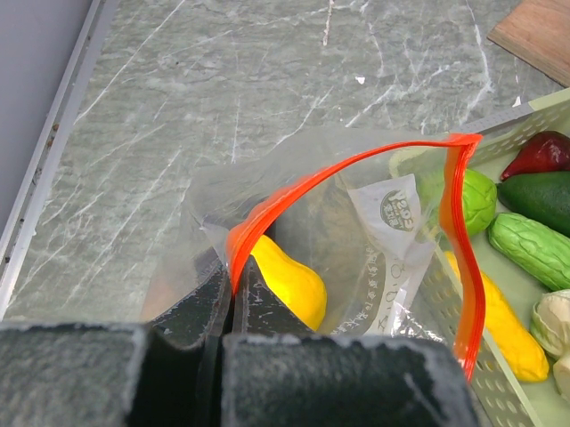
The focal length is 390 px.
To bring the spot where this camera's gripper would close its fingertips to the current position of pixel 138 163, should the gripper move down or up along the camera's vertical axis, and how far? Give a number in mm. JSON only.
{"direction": "up", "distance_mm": 73}

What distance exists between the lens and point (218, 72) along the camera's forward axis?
45.5 centimetres

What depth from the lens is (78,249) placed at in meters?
0.370

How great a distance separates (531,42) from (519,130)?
0.555 feet

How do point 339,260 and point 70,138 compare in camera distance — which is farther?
point 70,138

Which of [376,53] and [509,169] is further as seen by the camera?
[376,53]

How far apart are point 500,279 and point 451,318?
9.5 cm

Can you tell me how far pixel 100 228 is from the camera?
0.379 meters

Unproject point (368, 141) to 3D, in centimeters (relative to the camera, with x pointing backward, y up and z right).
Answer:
(-42.3, 7.7, 8.9)

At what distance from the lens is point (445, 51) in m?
0.476

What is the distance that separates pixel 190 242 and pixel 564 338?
324 millimetres

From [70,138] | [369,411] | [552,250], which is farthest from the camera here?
[70,138]

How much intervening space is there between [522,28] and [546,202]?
0.809 ft

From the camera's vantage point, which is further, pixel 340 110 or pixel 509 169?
pixel 340 110

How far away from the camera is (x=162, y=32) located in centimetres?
47.5

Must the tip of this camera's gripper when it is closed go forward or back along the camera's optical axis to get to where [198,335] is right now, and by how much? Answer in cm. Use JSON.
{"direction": "back", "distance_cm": 7.7}

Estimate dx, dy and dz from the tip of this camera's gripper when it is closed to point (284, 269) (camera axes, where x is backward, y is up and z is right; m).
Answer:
(-0.131, -0.023, 0.016)

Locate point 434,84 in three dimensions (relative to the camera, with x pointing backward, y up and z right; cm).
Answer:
(-45.8, 15.0, 17.2)

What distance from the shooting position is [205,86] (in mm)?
446

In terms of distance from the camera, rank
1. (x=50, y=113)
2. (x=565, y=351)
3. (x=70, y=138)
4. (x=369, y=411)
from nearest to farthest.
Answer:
(x=369, y=411), (x=565, y=351), (x=70, y=138), (x=50, y=113)

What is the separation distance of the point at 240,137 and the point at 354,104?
5.33 inches

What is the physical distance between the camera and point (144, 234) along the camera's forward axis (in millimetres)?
378

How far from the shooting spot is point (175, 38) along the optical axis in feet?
1.547

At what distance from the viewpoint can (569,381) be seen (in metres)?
0.297

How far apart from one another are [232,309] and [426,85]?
438 millimetres

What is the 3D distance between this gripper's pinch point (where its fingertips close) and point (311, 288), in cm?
14.2

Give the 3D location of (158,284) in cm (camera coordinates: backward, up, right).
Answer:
(-36.1, -6.8, -12.2)
